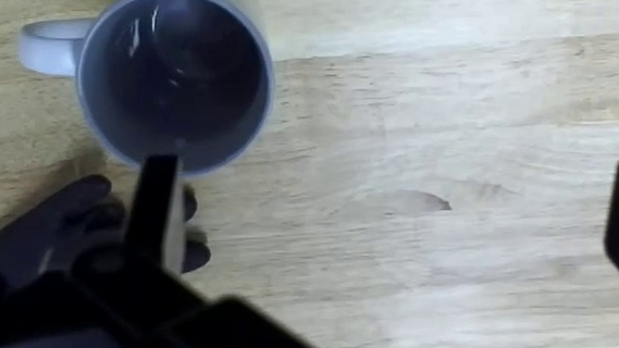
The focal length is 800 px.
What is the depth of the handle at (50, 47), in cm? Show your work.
Real size ≈ 3.0 cm
Edge pixels: (17, 47), (81, 47)
Apparent size = 81 − 17 = 64 px
Distance = focal length × real size ÷ apparent size = 800 × 3.0 ÷ 64 = 37.5 cm
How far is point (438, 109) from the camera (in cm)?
46.7
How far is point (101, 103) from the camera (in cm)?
35.4
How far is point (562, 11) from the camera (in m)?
0.448
